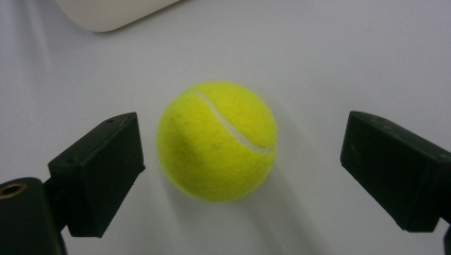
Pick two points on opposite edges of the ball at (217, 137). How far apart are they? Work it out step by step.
Actual span ≈ 6.4 cm
Edges: (217, 82), (217, 201)
Span in pixels = 201 - 82 = 119 px
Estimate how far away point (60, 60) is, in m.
0.21
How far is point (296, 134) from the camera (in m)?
0.17
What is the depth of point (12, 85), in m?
0.20
